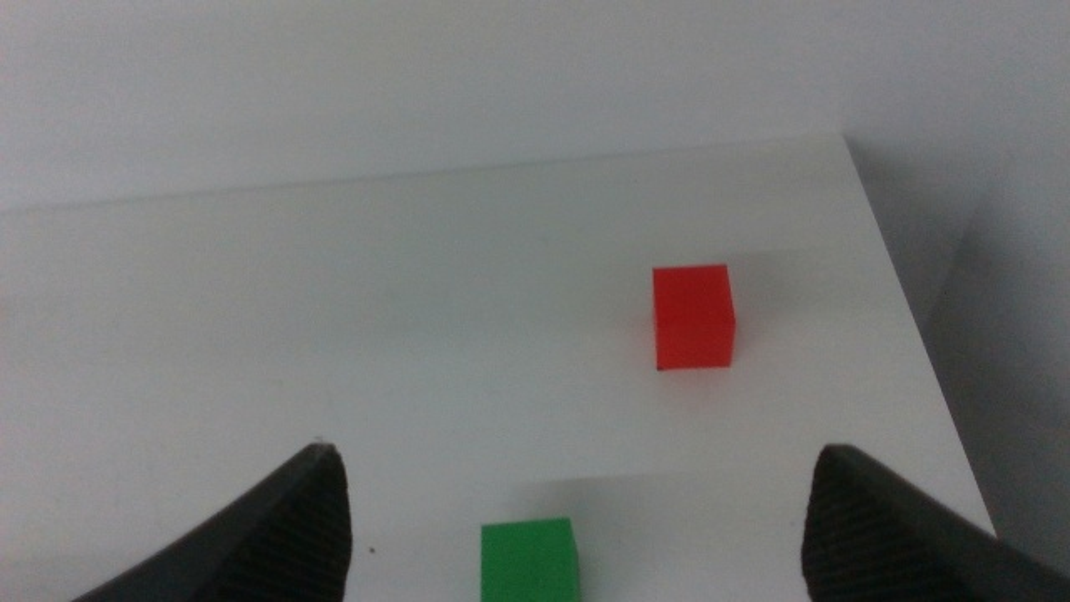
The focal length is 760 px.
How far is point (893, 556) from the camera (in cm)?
9.1
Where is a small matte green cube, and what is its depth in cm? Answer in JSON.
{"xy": [529, 549], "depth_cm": 40.3}
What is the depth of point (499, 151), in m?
0.656
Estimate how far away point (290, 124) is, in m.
0.626
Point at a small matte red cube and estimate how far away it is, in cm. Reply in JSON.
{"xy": [692, 291], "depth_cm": 49.4}
